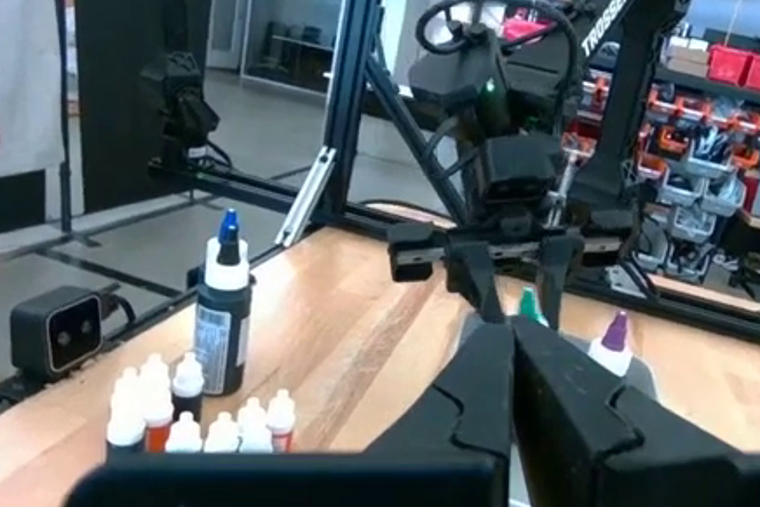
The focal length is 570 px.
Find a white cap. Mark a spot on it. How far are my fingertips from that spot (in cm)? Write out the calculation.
Where the fingertips would meet: at (509, 335), depth ≈ 10.9 cm
White cap: at (190, 370), depth ≈ 35.1 cm
Ahead = object depth − fingertip depth = 35.1 − 10.9 = 24.2 cm
Right of the fingertips ≈ -17.5 cm
Down from the fingertips ≈ 6.4 cm
Straight-line distance = √(ahead² + right² + down²) = √(24.2² + (-17.5)² + 6.4²) = 30.5 cm
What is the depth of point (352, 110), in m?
0.74
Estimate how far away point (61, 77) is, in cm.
227.1
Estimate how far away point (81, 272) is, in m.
2.19
